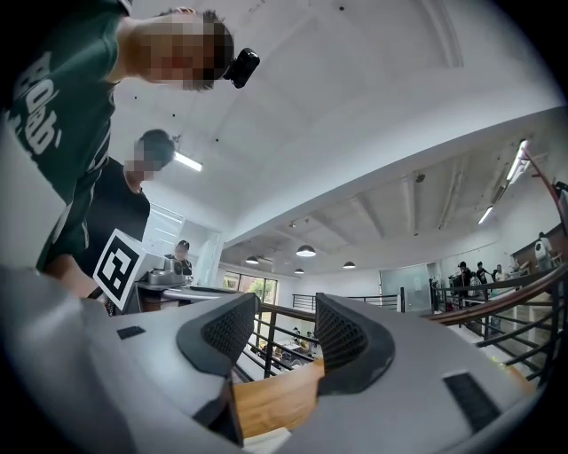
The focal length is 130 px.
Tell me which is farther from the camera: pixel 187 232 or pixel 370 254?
pixel 370 254

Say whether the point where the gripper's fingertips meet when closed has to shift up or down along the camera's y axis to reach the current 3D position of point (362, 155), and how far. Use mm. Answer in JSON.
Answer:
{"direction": "up", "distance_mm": 828}

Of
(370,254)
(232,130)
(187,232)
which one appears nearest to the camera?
(232,130)

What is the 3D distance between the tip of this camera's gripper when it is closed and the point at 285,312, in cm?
146.8

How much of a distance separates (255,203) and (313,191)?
160.2 centimetres

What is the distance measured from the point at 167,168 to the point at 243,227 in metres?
2.494

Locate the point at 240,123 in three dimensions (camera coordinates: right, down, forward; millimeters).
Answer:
(-876, -2080, 2219)

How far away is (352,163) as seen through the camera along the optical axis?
128.9 centimetres

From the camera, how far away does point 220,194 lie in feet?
11.336

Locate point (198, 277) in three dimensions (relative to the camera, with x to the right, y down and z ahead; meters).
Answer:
(-2.384, 1.393, 3.244)

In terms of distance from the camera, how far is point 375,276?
5256mm

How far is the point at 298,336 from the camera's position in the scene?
1.064 m

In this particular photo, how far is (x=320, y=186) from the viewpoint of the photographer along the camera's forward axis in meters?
1.523

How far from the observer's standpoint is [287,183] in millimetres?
2168

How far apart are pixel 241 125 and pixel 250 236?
2.327 meters

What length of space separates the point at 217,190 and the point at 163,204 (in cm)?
144.0

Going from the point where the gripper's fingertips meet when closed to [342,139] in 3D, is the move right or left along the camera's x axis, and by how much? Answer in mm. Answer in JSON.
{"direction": "right", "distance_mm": 809}

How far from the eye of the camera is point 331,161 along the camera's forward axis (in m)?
1.562

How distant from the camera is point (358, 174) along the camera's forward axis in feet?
3.898

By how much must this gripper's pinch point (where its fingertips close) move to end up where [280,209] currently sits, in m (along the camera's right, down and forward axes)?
(-0.050, -0.315, 1.873)

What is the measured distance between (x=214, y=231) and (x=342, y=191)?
3.106m

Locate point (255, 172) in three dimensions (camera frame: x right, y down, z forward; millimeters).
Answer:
(-754, -1445, 3334)

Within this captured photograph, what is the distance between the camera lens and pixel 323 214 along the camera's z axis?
14.029 feet

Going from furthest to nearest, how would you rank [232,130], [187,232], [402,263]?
[402,263]
[187,232]
[232,130]

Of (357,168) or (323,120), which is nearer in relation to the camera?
(357,168)

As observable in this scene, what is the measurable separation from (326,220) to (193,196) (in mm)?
4058

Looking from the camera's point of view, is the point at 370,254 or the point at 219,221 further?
the point at 370,254
